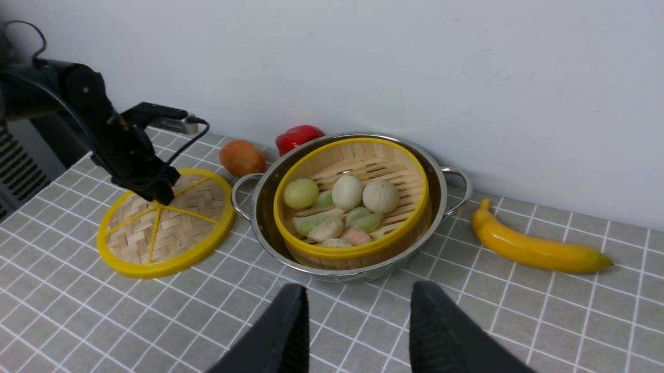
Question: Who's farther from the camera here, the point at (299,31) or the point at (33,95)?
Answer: The point at (299,31), it's more distant.

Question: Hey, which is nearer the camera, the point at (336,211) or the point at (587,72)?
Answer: The point at (587,72).

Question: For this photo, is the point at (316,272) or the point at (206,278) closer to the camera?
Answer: That's the point at (316,272).

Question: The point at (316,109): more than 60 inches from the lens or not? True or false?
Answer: false

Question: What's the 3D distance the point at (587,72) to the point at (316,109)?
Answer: About 15 inches.

